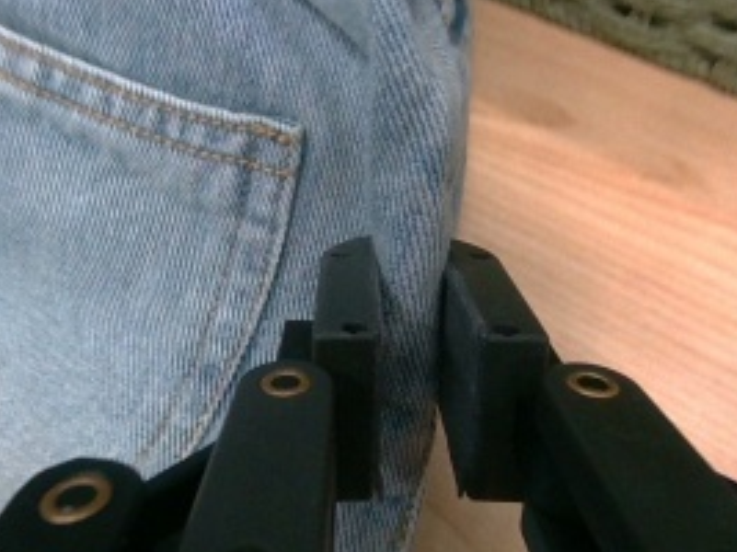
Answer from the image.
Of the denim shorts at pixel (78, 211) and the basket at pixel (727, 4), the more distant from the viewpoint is the basket.
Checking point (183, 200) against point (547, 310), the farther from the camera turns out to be point (547, 310).
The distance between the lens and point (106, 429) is 0.095 meters.
